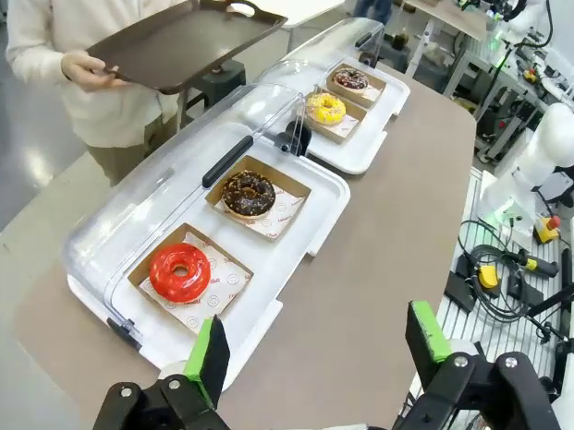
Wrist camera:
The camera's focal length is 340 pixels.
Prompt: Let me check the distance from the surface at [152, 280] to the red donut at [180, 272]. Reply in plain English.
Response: It comes to 46 mm.

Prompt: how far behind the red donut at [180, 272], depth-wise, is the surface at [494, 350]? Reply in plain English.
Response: Depth difference is 182 mm.

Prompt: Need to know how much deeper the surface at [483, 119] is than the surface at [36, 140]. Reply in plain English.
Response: That's about 633 mm.

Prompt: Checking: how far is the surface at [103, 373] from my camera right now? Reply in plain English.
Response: 390 mm.

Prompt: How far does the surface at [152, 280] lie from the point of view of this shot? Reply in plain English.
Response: 452 mm.

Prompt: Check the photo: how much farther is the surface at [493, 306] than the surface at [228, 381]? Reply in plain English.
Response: 283 mm farther.

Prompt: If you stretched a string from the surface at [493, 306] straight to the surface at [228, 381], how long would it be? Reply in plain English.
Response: It comes to 647 mm.

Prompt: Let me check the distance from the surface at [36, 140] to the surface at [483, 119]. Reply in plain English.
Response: Around 3299 mm.

